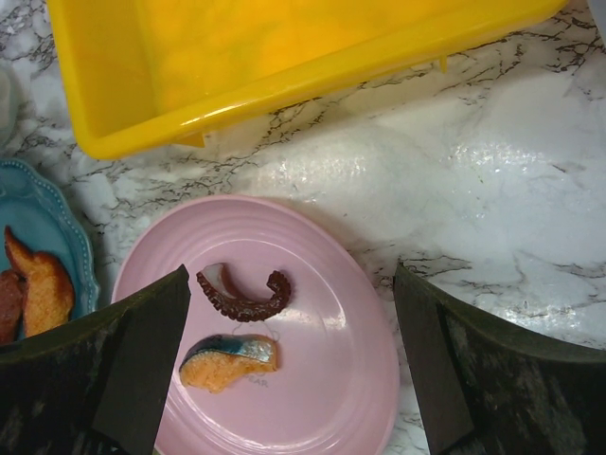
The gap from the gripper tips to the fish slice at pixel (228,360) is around 125 mm.
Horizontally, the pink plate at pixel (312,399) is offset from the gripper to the right.
